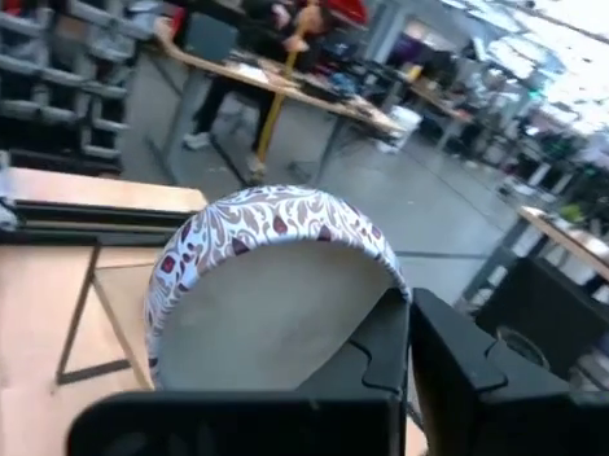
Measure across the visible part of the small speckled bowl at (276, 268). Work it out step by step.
Physical size ≈ 5.8 cm
Opposite edges: (151, 373), (359, 214)
Size in the image = √((359 − 151)² + (373 − 214)²) = 262 px
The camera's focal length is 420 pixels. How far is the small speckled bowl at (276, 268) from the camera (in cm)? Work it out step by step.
Depth = focal length × physical size ÷ size in the image = 420 × 5.8 ÷ 262 = 9.3 cm
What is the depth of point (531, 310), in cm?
229.5
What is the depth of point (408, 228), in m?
3.653
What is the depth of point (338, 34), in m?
4.870
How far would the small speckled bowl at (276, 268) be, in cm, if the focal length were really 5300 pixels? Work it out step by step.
Depth = focal length × physical size ÷ size in the image = 5300 × 5.8 ÷ 262 = 117.3 cm
